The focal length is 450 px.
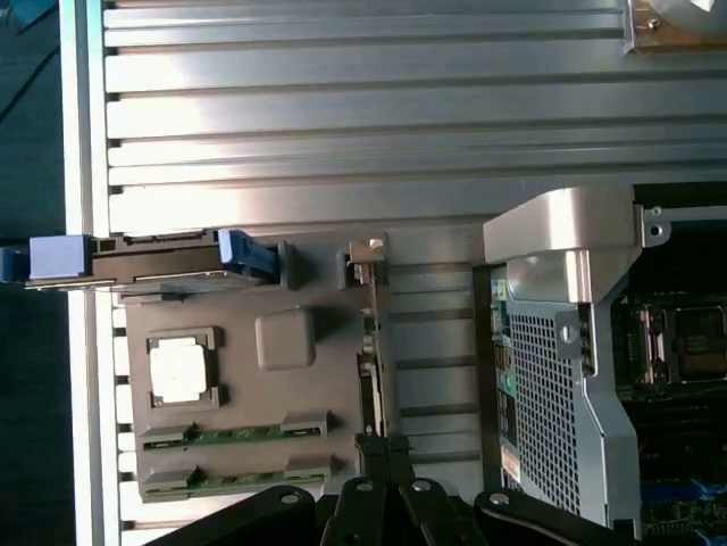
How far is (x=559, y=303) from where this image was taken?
242 millimetres

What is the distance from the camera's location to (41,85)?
125.7cm

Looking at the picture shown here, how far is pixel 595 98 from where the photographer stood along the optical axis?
0.391 metres

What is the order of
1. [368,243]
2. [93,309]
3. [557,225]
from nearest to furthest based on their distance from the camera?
[557,225] < [368,243] < [93,309]

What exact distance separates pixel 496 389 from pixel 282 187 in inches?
9.62

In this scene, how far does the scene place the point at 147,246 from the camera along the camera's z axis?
0.723 ft

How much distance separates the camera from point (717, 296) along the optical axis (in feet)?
1.193

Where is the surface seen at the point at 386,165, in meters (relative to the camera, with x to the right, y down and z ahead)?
(0.021, -0.097, 0.385)

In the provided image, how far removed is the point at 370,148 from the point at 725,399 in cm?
35.9

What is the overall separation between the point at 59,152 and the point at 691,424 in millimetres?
1501

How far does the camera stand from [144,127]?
38.1 cm

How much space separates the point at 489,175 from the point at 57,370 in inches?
51.06

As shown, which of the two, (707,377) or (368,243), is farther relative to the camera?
(707,377)

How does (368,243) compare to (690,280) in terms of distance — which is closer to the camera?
(368,243)

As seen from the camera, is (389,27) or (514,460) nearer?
(514,460)

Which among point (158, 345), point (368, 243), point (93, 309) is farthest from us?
point (93, 309)

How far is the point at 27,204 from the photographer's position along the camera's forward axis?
1234 mm

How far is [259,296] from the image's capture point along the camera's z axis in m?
0.369

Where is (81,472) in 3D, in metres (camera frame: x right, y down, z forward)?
(-0.234, 0.161, 0.368)

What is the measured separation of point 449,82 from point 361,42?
0.084 metres

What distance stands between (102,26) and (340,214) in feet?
0.863

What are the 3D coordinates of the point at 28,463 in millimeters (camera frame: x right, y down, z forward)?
(-903, 501, 1197)

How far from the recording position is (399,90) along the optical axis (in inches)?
15.23
